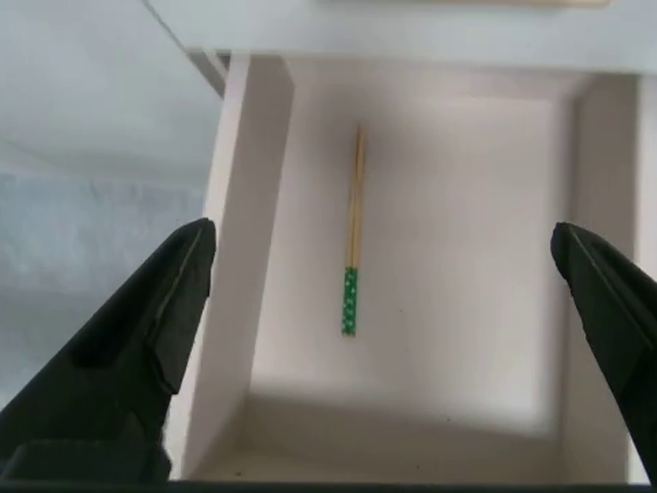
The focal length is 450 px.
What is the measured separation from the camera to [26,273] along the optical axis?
0.979 meters

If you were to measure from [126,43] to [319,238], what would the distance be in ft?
0.815

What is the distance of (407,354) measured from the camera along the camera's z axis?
17.89 inches

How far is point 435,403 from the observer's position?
0.443 m

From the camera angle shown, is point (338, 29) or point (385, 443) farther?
point (385, 443)

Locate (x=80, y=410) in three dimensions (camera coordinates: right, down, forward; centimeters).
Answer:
(-3.7, 2.5, 6.9)

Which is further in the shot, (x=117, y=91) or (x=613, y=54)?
(x=117, y=91)

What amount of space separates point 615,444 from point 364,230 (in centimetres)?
29.2

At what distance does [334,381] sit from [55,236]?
0.793 metres

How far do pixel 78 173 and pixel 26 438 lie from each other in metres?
0.794

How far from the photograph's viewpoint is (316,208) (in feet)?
1.610

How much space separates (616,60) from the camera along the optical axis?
30.5cm

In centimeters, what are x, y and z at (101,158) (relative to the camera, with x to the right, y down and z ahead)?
(-32.3, -12.6, 65.7)

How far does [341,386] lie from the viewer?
1.506ft

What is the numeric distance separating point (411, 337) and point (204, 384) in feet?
0.676

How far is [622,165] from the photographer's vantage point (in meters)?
0.350

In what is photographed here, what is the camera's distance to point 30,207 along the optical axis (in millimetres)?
993

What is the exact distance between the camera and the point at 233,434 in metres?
0.437

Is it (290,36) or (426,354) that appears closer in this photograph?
(290,36)

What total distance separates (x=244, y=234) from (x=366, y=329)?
0.159 metres

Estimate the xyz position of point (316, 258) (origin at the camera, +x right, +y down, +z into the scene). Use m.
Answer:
(-0.012, 0.013, 0.483)
